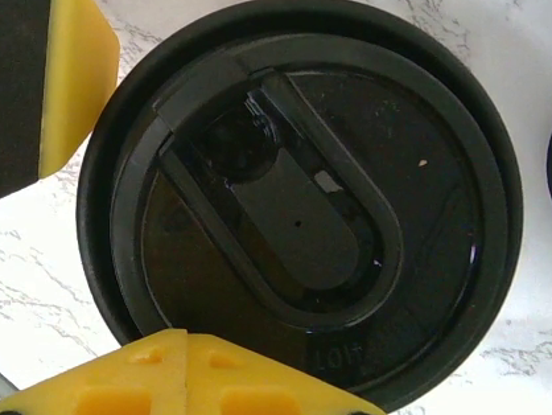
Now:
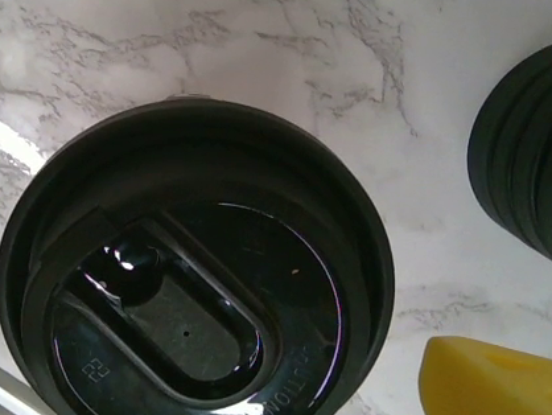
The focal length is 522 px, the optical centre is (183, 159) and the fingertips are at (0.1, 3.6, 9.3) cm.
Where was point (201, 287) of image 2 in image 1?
[318, 170]
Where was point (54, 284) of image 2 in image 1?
[167, 134]
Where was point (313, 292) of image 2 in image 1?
[442, 193]
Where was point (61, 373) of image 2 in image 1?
[146, 272]
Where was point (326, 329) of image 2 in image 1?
[457, 239]
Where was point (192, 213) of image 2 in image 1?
[315, 85]
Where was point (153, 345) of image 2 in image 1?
[258, 236]
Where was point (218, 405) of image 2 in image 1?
[327, 322]
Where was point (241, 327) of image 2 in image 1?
[360, 224]
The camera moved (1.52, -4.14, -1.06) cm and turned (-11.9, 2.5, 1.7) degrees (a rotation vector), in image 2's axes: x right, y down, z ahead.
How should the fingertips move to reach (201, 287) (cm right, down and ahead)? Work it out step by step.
In image 1: (318, 170)
Lens distortion: small
Without the rotation = (318, 170) rotated by (11.9, -2.5, -1.7) degrees = (295, 57)
Shift in y = 57 - 287 = -230 px
Pixels from centre = 57 - 159 = -102 px
Depth = (focal length × move down - pixels from centre × move ahead) / shift = (522 × (-4.14) - (-102) × (-1.06)) / (-230) = (-2161.08 - 108.12) / (-230) = -2269.2 / (-230) = 9.9 cm
Right of the camera = (x - centre x) × depth / focal length = (201 - 183) × 9.9 / 522 = 0.3 cm
Down from the camera = (y - centre y) × depth / focal length = (287 - 159) × 9.9 / 522 = 2.4 cm
Offset = (right, down, depth) - fingertips = (0.3, 2.4, 9.9) - (0.1, 3.6, 9.3) = (0.2, -1.2, 0.6) cm
Would the fingertips close on that exact spot? maybe
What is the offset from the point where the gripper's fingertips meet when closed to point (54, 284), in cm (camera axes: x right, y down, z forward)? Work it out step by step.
In image 1: (167, 134)
Lens distortion: small
Without the rotation = (167, 134) rotated by (11.9, -2.5, -1.7) degrees = (141, 23)
Shift in y = 23 - 284 = -261 px
Pixels from centre = 23 - 159 = -136 px
Depth = (focal length × move down - pixels from centre × move ahead) / shift = (522 × (-4.14) - (-136) × (-1.06)) / (-261) = (-2161.08 - 144.16) / (-261) = -2305.24 / (-261) = 8.8 cm
Right of the camera = (x - centre x) × depth / focal length = (54 - 183) × 8.8 / 522 = -2.2 cm
Down from the camera = (y - centre y) × depth / focal length = (284 - 159) × 8.8 / 522 = 2.1 cm
Offset = (right, down, depth) - fingertips = (-2.2, 2.1, 8.8) - (0.1, 3.6, 9.3) = (-2.3, -1.5, -0.5) cm
Would the fingertips close on that exact spot? maybe
